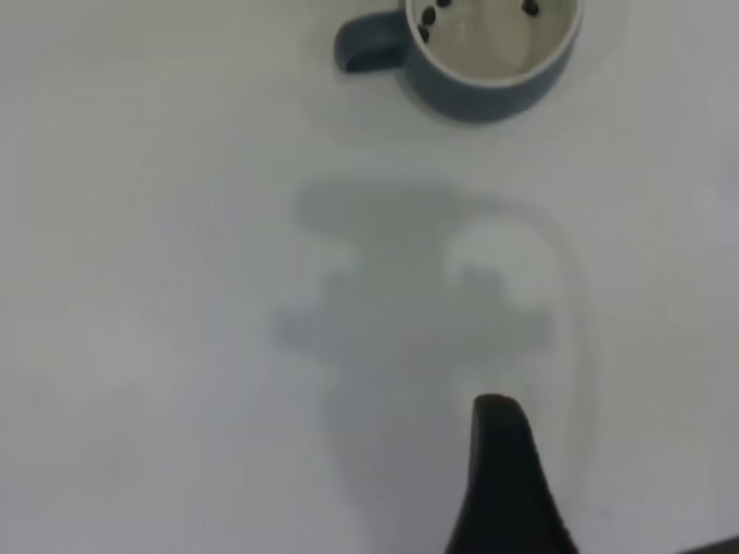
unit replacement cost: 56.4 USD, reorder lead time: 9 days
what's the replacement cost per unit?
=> 56.4 USD per unit
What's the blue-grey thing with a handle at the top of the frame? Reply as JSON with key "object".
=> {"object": "mug"}
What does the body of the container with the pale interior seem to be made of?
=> It looks like glazed ceramic, though hard plastic is possible.
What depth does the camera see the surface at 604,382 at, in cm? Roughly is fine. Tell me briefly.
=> 42 centimeters from the camera.
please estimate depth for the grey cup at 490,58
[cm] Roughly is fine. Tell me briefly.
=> Approximately 41 centimeters.
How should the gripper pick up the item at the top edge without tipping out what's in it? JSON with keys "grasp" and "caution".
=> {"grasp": "close on the handle or the rim wall, then lift straight up", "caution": "keep it level and move slowly so the small dark pieces inside stay in"}
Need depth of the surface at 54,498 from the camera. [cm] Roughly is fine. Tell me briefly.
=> Estimated at 45 centimeters.
